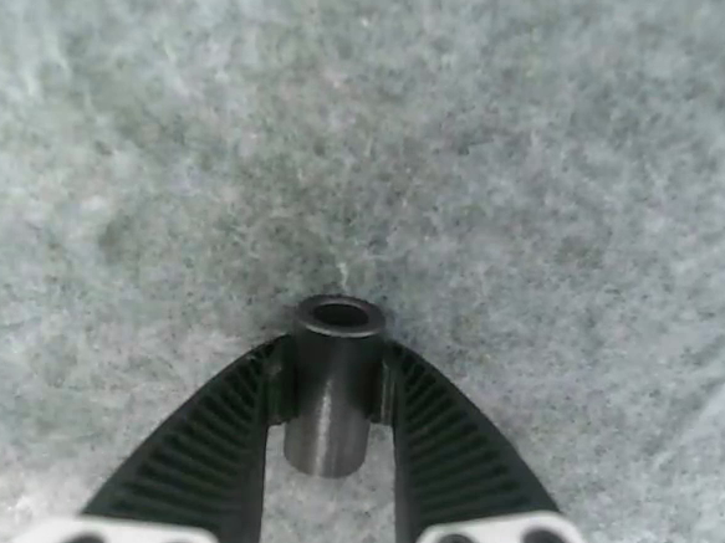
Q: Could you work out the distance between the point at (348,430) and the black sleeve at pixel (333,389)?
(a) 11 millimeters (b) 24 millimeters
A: (a) 11 millimeters
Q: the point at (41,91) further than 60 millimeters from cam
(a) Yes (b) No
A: (a) Yes
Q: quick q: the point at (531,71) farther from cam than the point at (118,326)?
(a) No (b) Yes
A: (a) No
